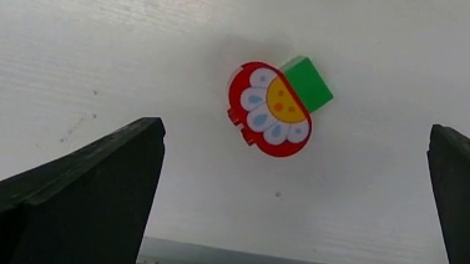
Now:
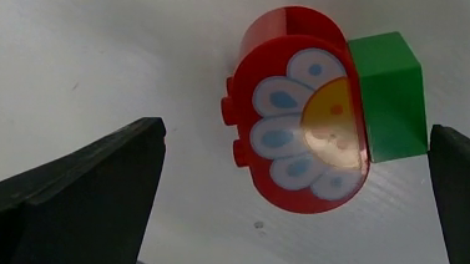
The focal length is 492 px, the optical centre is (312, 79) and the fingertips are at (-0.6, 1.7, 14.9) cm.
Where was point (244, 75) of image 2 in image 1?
[233, 94]
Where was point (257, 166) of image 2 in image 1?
[257, 138]
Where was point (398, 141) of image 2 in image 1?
[316, 96]
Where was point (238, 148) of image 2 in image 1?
[245, 133]
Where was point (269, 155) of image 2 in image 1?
[260, 129]
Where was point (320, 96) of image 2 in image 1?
[270, 90]
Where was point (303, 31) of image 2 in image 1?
[252, 68]
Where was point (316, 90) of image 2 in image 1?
[267, 88]
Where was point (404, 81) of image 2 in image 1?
[305, 65]
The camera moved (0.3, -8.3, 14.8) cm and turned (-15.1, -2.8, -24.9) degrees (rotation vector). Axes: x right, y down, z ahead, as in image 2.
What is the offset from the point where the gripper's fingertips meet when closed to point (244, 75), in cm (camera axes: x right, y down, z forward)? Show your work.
In image 1: (233, 94)
Lens distortion: small
Corrected for the turn = (233, 94) rotated by (15.1, 2.8, 24.9) degrees = (284, -64)
Disparity in y = -64 - 75 = -139 px
Pixels from centre = -64 - 79 = -143 px
Depth = (focal length * move down - pixels from centre * move ahead) / disparity = (492 * (-8.3) - (-143) * 14.8) / (-139) = (-4083.6 - (-2116.4)) / (-139) = -1967.2 / (-139) = 14.2 cm
Right of the camera = (x - centre x) * depth / focal length = (244 - 312) * 14.2 / 492 = -2.0 cm
Down from the camera = (y - centre y) * depth / focal length = (75 - 79) * 14.2 / 492 = -0.1 cm
From the fingertips = (right, down, depth) - fingertips = (-2.0, -0.1, 14.2) - (-0.6, 1.7, 14.9) = (-1.4, -1.8, -0.7) cm
Would closing now pinch that exact spot? maybe
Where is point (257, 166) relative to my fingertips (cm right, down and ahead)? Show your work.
In image 1: (257, 138)
Lens distortion: small
Corrected for the turn = (257, 138) rotated by (15.1, 2.8, 24.9) degrees = (288, -12)
Disparity in y = -12 - 166 = -178 px
Pixels from centre = -12 - 79 = -91 px
Depth = (focal length * move down - pixels from centre * move ahead) / disparity = (492 * (-8.3) - (-91) * 14.8) / (-178) = (-4083.6 - (-1346.8)) / (-178) = -2736.8 / (-178) = 15.4 cm
Right of the camera = (x - centre x) * depth / focal length = (257 - 312) * 15.4 / 492 = -1.7 cm
Down from the camera = (y - centre y) * depth / focal length = (166 - 79) * 15.4 / 492 = 2.7 cm
From the fingertips = (right, down, depth) - fingertips = (-1.7, 2.7, 15.4) - (-0.6, 1.7, 14.9) = (-1.1, 1.0, 0.5) cm
Would closing now pinch that exact spot? yes
